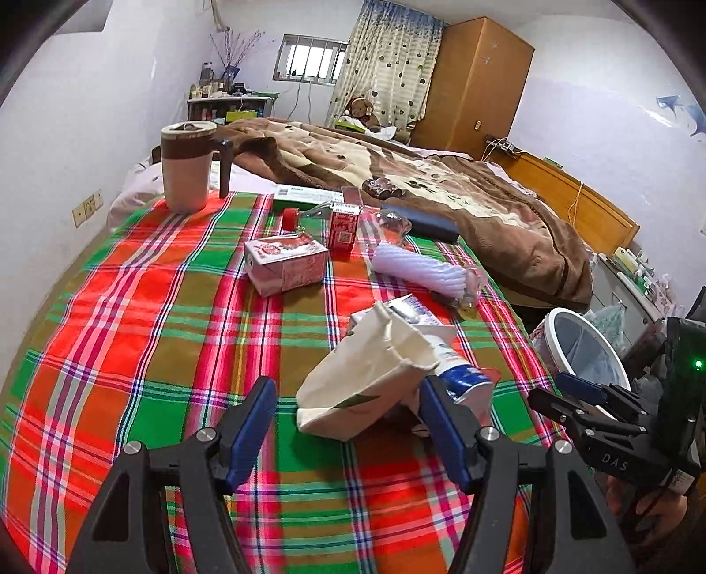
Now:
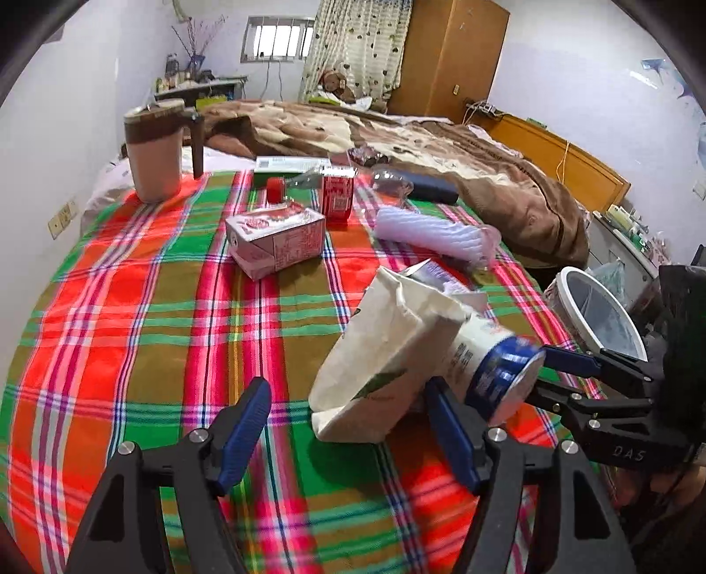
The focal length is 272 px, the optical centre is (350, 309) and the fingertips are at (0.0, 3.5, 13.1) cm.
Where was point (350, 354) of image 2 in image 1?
[336, 368]
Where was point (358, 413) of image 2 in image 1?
[336, 418]
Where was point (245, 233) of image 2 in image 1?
[260, 257]
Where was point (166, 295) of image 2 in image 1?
[187, 298]
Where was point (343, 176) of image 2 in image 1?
[349, 213]
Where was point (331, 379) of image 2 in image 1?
[317, 384]
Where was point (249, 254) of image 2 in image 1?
[261, 274]
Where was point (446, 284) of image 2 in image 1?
[422, 316]
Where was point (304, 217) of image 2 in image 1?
[310, 248]
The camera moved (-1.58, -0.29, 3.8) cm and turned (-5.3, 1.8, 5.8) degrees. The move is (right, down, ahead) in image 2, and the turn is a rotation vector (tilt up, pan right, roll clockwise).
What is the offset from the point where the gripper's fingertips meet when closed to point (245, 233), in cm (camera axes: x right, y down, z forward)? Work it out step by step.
Same point in image 1: (260, 257)
Lens distortion: small
With the camera's turn undone = (260, 257) rotated by (5.3, -1.8, -5.8) degrees = (242, 240)
Shift in y = 240 − 233 = 7 px, too small to triangulate
Estimated depth ≈ 18.3 cm
Right of the camera ≈ -7.6 cm
Down from the camera ≈ -5.6 cm
Offset = (right, down, depth) − fingertips = (-7.6, -5.6, 18.3) − (0.0, 3.5, 13.1) = (-7.6, -9.1, 5.2) cm
Between the fingers? no
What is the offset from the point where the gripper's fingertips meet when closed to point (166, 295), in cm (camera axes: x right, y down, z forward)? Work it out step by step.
Same point in image 1: (187, 298)
Lens distortion: too large to triangulate
Estimated depth ≈ 17.6 cm
Right of the camera ≈ -14.3 cm
Down from the camera ≈ -1.1 cm
Offset = (right, down, depth) − fingertips = (-14.3, -1.1, 17.6) − (0.0, 3.5, 13.1) = (-14.3, -4.6, 4.5) cm
Between the fingers? no
